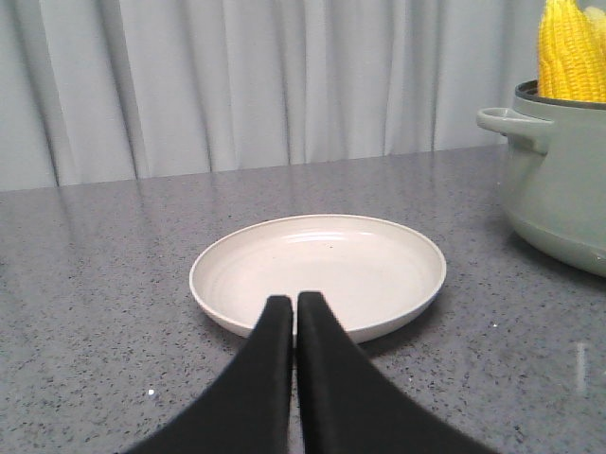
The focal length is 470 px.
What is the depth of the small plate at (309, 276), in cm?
35.8
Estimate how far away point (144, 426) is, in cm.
26.1
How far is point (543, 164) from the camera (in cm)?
35.7
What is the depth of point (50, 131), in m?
0.745
